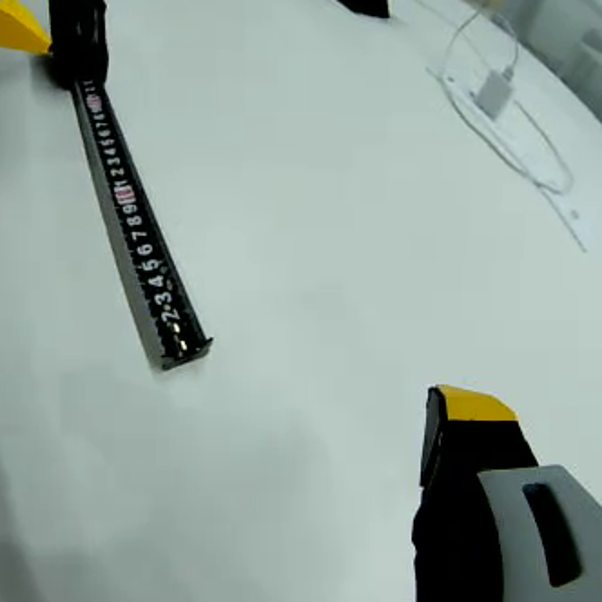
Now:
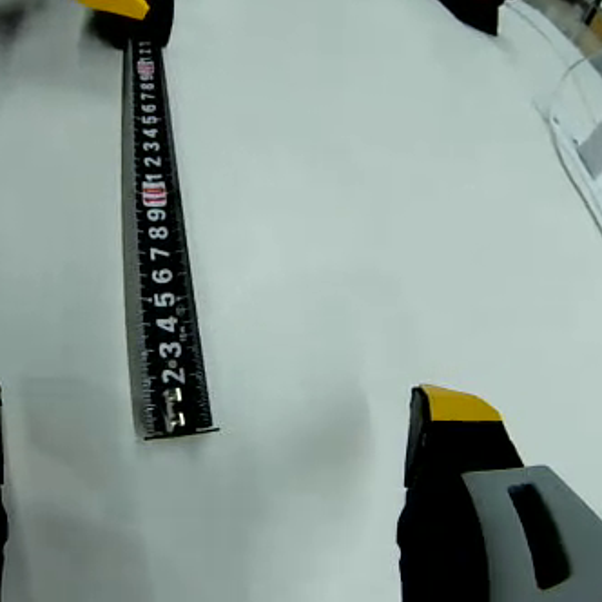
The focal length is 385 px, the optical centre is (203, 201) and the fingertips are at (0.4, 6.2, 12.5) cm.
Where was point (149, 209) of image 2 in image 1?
[124, 205]
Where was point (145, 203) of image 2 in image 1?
[120, 202]
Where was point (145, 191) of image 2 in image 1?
[117, 193]
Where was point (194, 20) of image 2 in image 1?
[125, 58]
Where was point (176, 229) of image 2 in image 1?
[147, 216]
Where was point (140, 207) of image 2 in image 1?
[117, 207]
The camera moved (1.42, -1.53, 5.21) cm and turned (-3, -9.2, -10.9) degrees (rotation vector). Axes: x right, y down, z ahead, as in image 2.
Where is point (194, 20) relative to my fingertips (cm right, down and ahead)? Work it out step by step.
In image 1: (125, 58)
Lens distortion: too large to triangulate
Depth by eye ≈ 28.2 cm
Right of the camera ≈ -0.7 cm
Down from the camera ≈ -14.3 cm
From the fingertips = (right, down, depth) - fingertips = (-0.7, -14.3, 28.2) - (0.4, 6.2, 12.5) = (-1.1, -20.5, 15.7) cm
Is that point where the fingertips would close? no
